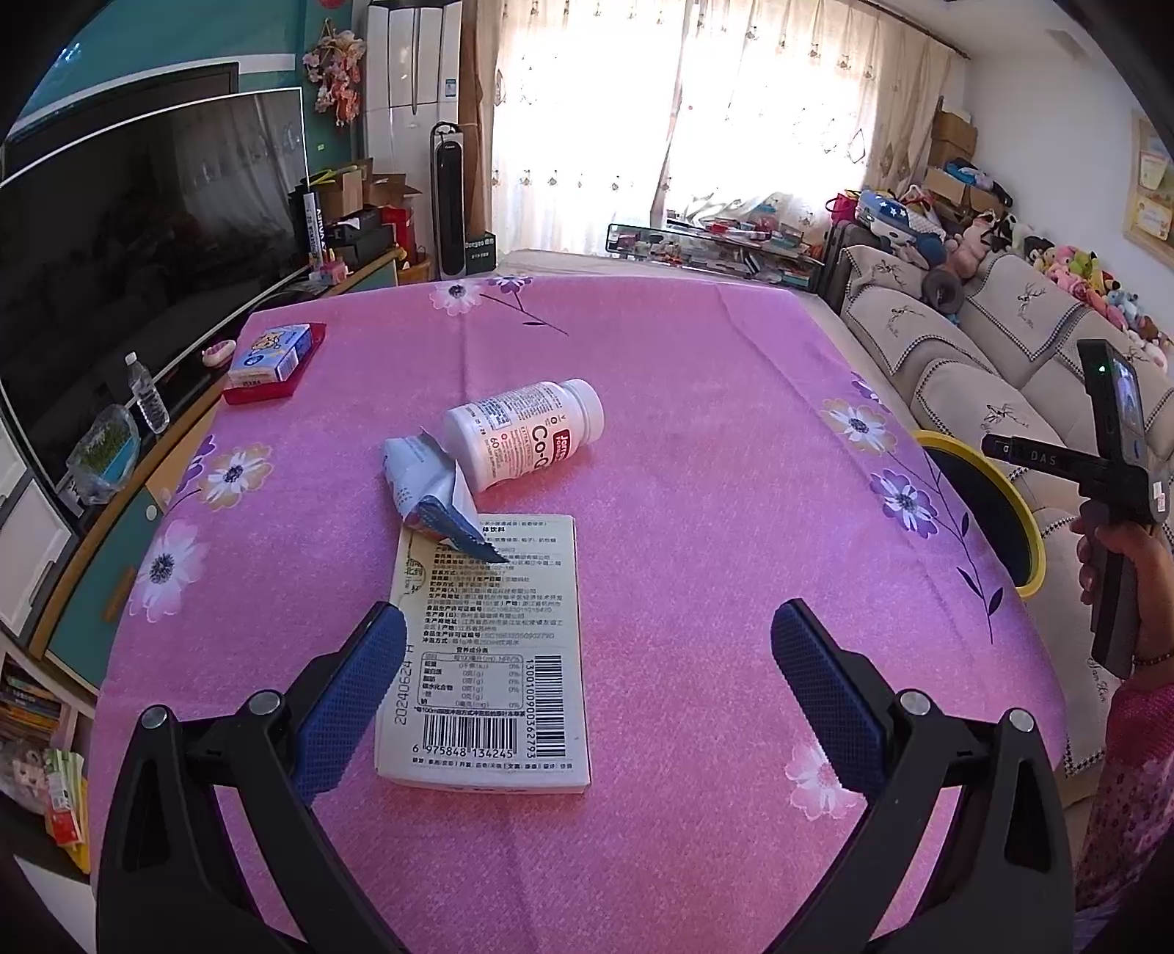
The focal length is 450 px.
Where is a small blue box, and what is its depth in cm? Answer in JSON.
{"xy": [268, 352], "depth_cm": 29.9}
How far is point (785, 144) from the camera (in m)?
1.925
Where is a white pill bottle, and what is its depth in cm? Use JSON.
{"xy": [525, 434], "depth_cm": 22.7}
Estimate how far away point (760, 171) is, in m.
2.100
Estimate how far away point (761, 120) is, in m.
1.854
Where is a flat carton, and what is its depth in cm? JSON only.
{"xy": [487, 646], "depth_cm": 15.3}
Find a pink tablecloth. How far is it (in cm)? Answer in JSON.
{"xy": [698, 514], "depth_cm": 24.8}
